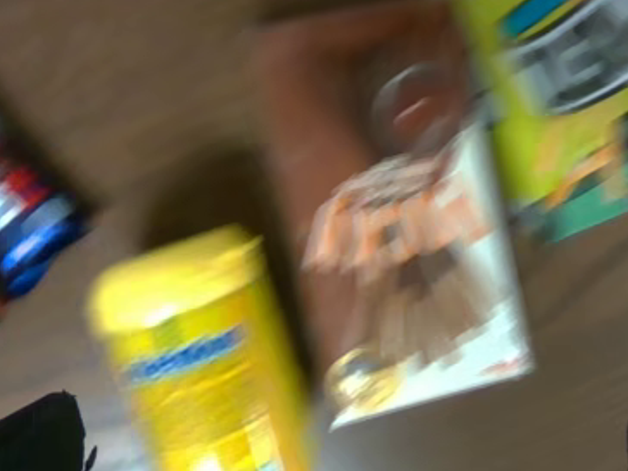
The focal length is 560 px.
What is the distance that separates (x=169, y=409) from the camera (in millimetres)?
178

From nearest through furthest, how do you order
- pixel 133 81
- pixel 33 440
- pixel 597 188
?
pixel 33 440, pixel 597 188, pixel 133 81

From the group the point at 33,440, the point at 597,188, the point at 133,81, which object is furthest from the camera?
the point at 133,81

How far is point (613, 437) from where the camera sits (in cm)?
23.8

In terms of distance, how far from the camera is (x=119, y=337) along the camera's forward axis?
18.0 centimetres

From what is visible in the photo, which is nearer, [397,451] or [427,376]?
[427,376]

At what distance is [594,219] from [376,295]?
0.088m

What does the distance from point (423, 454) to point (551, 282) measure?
9.2cm

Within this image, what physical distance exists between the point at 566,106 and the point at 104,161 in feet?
0.585

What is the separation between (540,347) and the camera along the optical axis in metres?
0.234

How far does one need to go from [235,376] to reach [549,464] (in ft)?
0.496

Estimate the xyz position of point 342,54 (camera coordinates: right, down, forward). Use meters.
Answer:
(0.010, -0.065, 0.199)

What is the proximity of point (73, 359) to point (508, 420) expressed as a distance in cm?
18.4

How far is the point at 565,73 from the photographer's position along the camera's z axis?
0.645 ft

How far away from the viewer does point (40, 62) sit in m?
0.224

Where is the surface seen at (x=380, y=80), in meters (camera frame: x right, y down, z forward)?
(0.024, -0.055, 0.198)

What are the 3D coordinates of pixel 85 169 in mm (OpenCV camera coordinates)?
(-90, -26, 227)

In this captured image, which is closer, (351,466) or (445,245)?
(445,245)

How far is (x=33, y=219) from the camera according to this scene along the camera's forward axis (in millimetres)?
209

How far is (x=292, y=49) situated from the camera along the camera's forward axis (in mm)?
199

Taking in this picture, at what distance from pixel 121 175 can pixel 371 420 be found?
0.144 metres

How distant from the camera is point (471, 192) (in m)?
0.204
